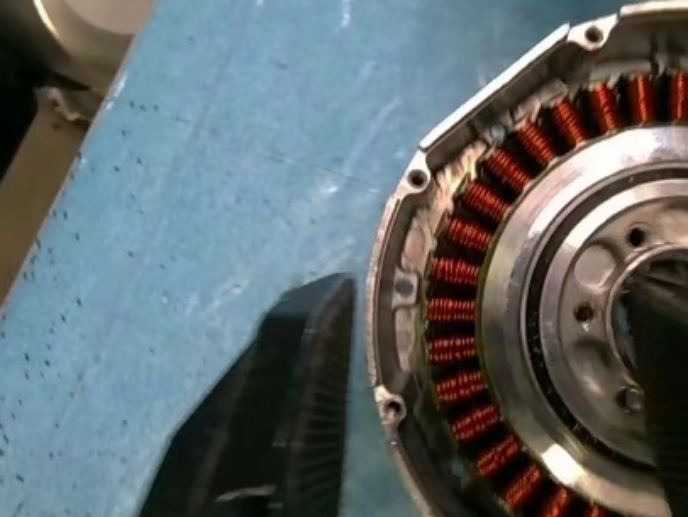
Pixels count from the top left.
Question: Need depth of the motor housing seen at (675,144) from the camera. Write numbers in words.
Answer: four inches

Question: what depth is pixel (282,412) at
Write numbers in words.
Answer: three inches

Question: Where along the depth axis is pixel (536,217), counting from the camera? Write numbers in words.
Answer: four inches

